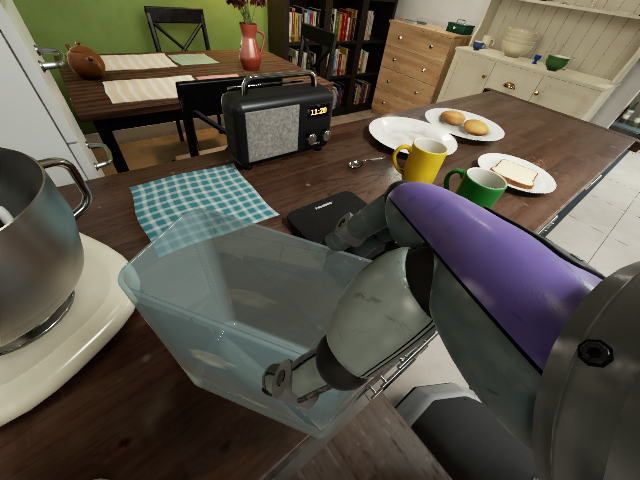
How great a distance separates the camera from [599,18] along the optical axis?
2.031 meters

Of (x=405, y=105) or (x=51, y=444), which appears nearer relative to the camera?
(x=51, y=444)

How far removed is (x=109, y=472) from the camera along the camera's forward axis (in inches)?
10.01

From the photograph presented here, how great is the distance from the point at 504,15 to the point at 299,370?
3.552 m

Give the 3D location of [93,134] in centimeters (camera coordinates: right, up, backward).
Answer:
(-184.6, 86.0, -219.9)

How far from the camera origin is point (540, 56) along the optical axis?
2208 mm

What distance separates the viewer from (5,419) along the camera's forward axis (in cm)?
25.8

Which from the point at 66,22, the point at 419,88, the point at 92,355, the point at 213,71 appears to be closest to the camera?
the point at 92,355

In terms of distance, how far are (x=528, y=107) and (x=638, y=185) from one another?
9.484 feet

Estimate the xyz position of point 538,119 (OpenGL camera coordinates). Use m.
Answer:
(0.923, 0.509, -1.140)

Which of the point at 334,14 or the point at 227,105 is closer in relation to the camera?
the point at 227,105

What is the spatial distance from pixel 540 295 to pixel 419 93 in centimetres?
342.0

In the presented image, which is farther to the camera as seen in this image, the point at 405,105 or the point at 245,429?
the point at 405,105

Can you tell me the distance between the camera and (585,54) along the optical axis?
215.2 cm

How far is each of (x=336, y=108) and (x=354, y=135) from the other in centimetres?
272.3

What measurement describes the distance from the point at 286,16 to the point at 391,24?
1.258 meters

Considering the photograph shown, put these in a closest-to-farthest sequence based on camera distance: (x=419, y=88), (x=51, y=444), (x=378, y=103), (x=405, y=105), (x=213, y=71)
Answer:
(x=51, y=444) → (x=213, y=71) → (x=419, y=88) → (x=405, y=105) → (x=378, y=103)

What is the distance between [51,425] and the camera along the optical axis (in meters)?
0.274

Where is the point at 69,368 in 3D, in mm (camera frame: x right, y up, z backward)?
(-269, -138, -290)

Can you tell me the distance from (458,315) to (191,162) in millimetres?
693

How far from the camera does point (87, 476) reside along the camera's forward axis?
251mm

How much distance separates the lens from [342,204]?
553mm

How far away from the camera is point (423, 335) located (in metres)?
0.082
